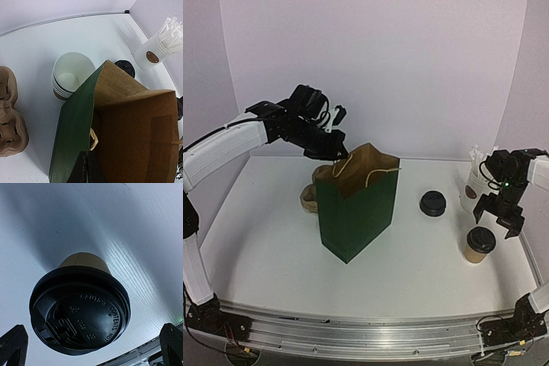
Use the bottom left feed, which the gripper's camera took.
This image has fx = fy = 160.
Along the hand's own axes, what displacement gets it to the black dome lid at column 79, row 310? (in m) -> 0.01 m to the left, 0.00 m up, 0.02 m forward
